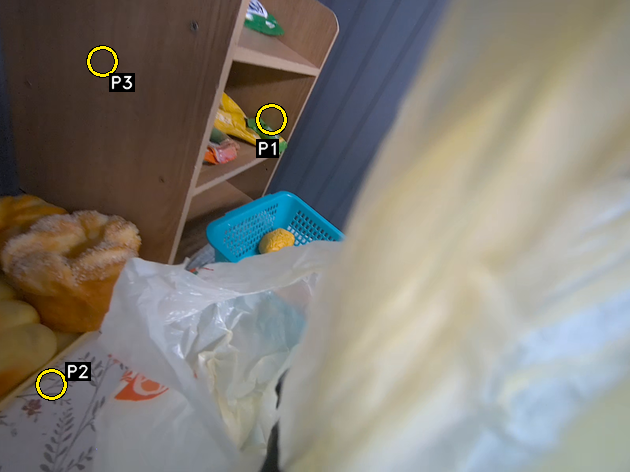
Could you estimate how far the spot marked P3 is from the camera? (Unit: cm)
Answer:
I'd say 26.3 cm.
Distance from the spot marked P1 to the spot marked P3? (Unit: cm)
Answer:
Roughly 32.3 cm in a straight line.
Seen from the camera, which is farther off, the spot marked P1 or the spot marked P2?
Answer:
Looks like the spot marked P1.
